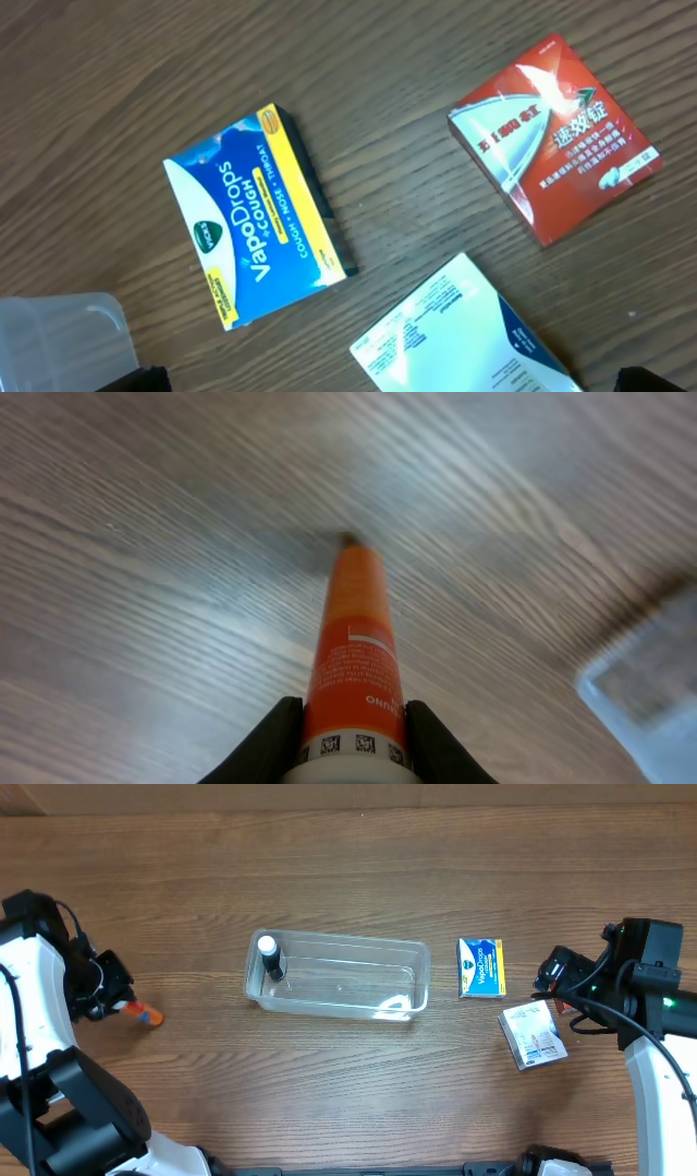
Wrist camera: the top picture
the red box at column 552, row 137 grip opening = 7.2 cm
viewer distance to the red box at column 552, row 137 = 23.5 cm
